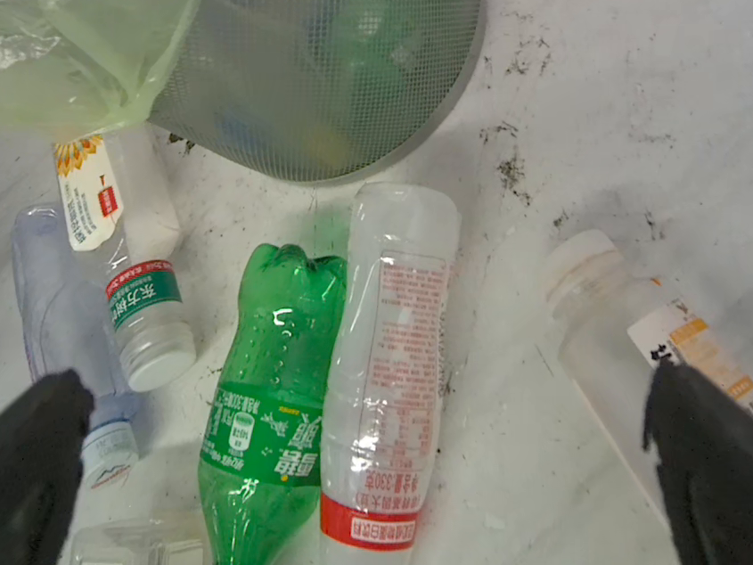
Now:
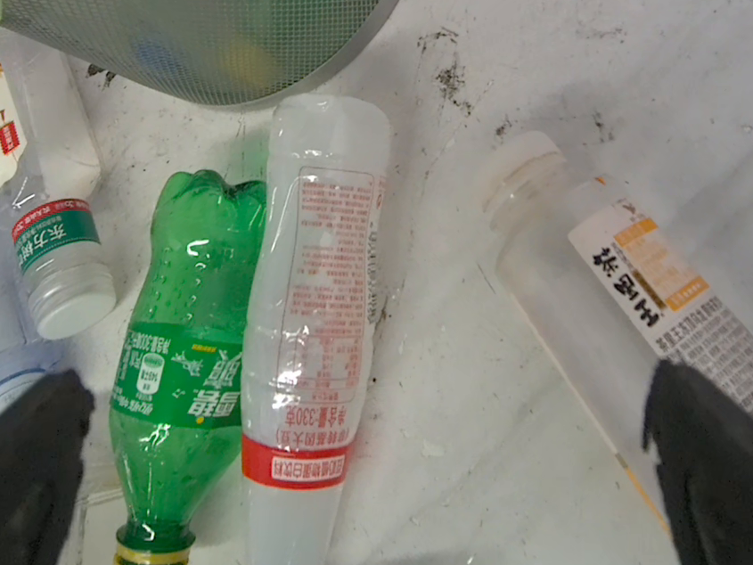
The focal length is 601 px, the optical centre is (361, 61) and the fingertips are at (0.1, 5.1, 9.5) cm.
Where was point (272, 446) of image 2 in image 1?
[351, 506]
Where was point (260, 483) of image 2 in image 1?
[339, 541]
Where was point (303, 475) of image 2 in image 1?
[379, 537]
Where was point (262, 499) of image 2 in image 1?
[340, 557]
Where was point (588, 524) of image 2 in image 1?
out of view
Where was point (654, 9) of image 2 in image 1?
[701, 119]
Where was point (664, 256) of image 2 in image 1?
[715, 354]
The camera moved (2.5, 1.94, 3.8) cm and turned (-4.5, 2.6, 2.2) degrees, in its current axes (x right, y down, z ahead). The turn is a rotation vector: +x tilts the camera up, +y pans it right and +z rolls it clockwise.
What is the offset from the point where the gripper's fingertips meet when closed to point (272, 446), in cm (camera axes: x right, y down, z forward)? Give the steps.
In image 1: (351, 506)
Lens distortion: small
Without the rotation = (351, 506) rotated by (4.5, -2.6, -2.2) degrees = (340, 438)
Shift in x = 340 - 272 = 68 px
Pixels from centre = 340 - 361 = -21 px
Depth = (focal length · move right - pixels from centre · move ahead) / shift = (601 · 2.5 - (-21) · 3.8) / 68 = (1502.5 - (-79.8)) / 68 = 1582.3 / 68 = 23.3 cm
Right of the camera ≈ -3.4 cm
Down from the camera ≈ 14.0 cm
From the fingertips = (right, down, depth) - fingertips = (-3.4, 14.0, 23.3) - (0.1, 5.1, 9.5) = (-3.5, 8.9, 13.8) cm
Would closing now pinch that exact spot? no
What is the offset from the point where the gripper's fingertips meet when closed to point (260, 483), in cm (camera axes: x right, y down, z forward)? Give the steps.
In image 1: (339, 541)
Lens distortion: small
Without the rotation = (339, 541) rotated by (4.5, -2.6, -2.2) degrees = (330, 470)
Shift in x = 330 - 260 = 70 px
Pixels from centre = 330 - 361 = -31 px
Depth = (focal length · move right - pixels from centre · move ahead) / shift = (601 · 2.5 - (-31) · 3.8) / 70 = (1502.5 - (-117.8)) / 70 = 1620.3 / 70 = 23.1 cm
Right of the camera ≈ -3.9 cm
Down from the camera ≈ 15.2 cm
From the fingertips = (right, down, depth) - fingertips = (-3.9, 15.2, 23.1) - (0.1, 5.1, 9.5) = (-4.0, 10.1, 13.6) cm
Would closing now pinch that exact spot? no
